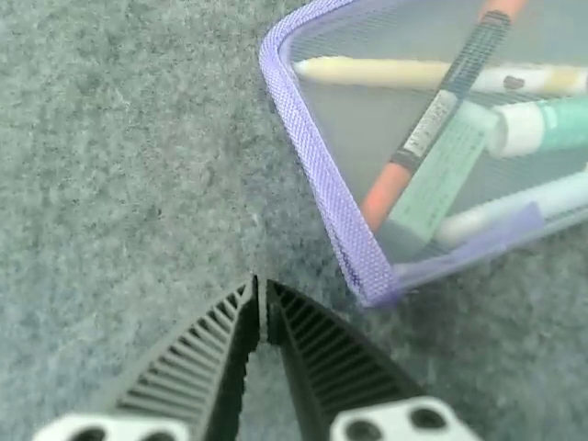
Operator: Roughly how far is the surface at (196, 328) from the surface at (254, 228) in the actual scene? [cm]
Robot: 6.0 centimetres
Operator: Taking the surface at (196, 328) as the closer one, how much farther is the surface at (331, 106)? [cm]
Robot: 6.3 centimetres
Operator: If I'm looking through this camera, how far away is the surface at (254, 228)? [cm]
Robot: 15.8 centimetres
Operator: Estimate, in the real 3D scene, the distance from the surface at (156, 41) to the surface at (331, 106). [cm]
Robot: 8.5 centimetres
Operator: How far back from the lens is the surface at (106, 163)? [cm]
Robot: 17.0 centimetres
